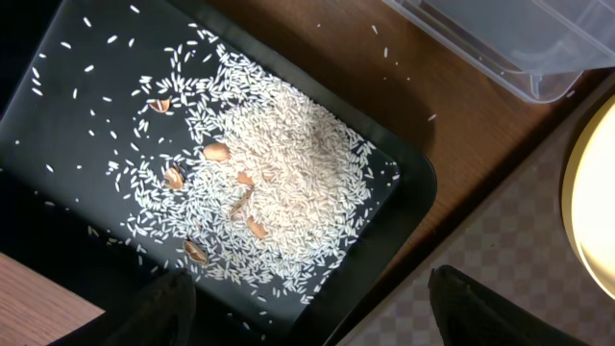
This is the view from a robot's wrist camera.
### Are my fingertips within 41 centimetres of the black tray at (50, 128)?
Yes.

